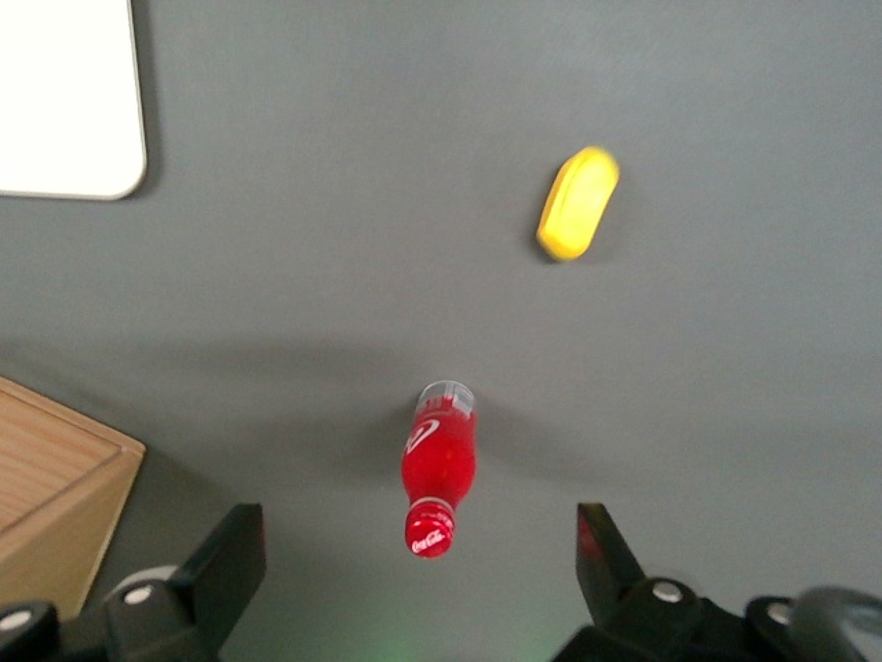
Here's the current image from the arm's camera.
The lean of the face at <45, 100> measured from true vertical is 90 deg.
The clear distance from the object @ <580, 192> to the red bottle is 13 cm.
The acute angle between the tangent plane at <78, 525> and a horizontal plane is 88 deg.
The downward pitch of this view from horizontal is 75 deg.
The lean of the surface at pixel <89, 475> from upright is 1 deg.
